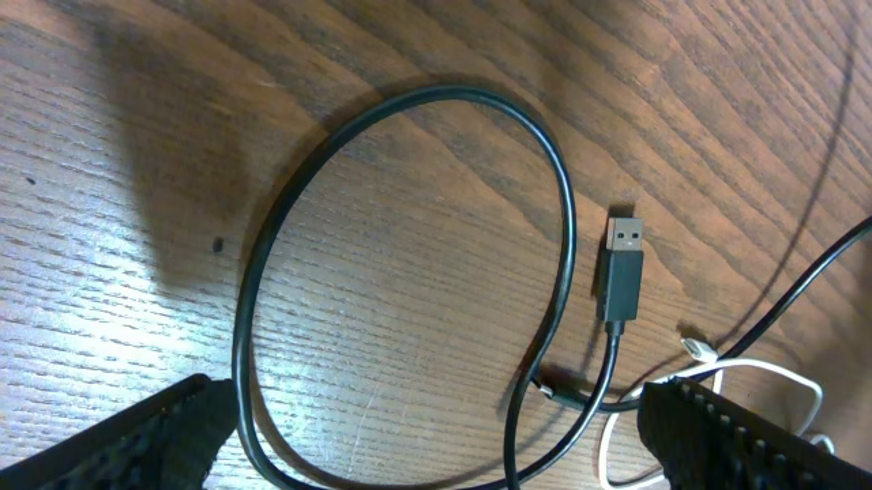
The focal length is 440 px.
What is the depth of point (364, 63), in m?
0.120
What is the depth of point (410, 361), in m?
0.159
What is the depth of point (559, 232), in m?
0.162
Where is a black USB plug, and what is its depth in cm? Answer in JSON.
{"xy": [619, 281], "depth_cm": 16.8}
